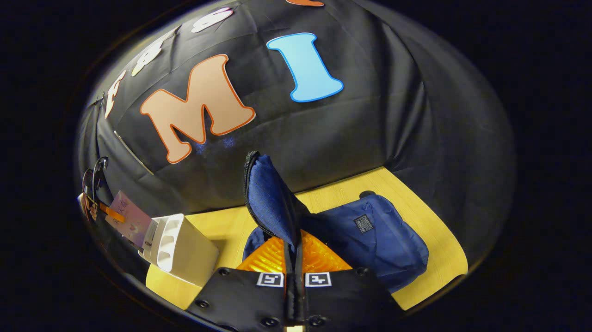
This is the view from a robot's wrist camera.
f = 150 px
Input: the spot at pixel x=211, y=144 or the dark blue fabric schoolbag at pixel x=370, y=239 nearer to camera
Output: dark blue fabric schoolbag at pixel x=370, y=239
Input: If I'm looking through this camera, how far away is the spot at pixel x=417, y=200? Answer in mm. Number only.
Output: 319
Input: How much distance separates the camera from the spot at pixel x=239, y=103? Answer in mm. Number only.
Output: 347
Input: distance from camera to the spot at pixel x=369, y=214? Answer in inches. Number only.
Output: 11.5
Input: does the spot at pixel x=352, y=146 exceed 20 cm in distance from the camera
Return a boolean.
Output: true
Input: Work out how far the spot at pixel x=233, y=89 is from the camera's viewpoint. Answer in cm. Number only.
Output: 32.2
